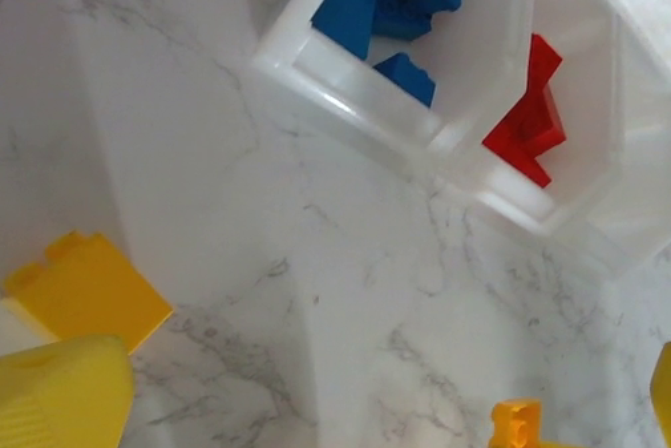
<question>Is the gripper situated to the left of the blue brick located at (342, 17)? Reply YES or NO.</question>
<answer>NO.</answer>
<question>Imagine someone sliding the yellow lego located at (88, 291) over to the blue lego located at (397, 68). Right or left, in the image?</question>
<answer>Right.</answer>
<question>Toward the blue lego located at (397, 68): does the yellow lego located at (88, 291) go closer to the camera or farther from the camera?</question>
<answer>Farther.</answer>
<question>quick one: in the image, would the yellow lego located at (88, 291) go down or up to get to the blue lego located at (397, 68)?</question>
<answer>Up.</answer>
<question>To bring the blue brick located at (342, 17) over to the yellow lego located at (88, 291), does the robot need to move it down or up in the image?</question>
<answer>Down.</answer>
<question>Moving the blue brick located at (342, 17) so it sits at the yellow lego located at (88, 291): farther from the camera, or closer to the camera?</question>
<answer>Closer.</answer>
